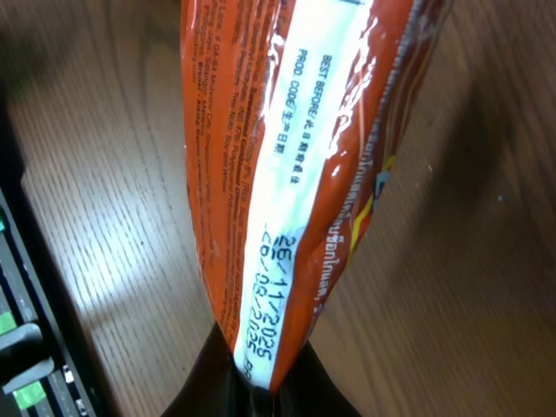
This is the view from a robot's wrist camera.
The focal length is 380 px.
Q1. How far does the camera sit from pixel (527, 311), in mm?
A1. 317mm

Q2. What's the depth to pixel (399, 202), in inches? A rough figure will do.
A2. 13in

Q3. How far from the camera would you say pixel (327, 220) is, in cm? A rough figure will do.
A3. 6cm

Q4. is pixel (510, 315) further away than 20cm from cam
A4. yep

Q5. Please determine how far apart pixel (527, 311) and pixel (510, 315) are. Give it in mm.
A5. 14mm

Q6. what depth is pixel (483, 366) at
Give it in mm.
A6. 316mm

